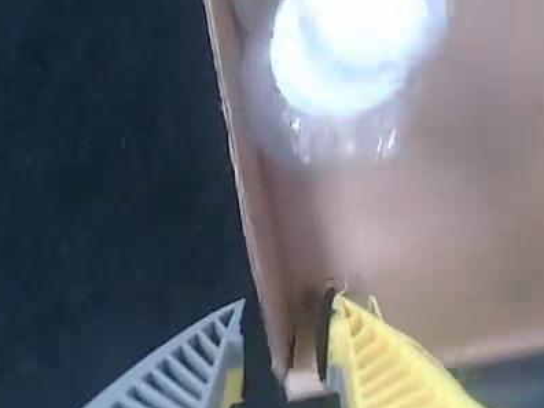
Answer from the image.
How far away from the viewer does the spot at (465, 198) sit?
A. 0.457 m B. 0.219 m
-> B
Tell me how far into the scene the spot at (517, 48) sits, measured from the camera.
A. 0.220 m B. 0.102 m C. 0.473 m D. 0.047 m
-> A
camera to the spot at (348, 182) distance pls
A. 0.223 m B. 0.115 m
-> A
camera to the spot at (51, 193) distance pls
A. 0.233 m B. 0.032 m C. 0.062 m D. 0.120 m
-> A
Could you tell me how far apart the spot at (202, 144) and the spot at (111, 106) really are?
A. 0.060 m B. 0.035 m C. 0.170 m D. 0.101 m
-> B
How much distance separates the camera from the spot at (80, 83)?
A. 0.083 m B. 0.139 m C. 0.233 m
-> C
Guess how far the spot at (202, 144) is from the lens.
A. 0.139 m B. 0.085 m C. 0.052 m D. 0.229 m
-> D
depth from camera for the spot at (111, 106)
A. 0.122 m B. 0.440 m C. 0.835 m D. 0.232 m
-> D
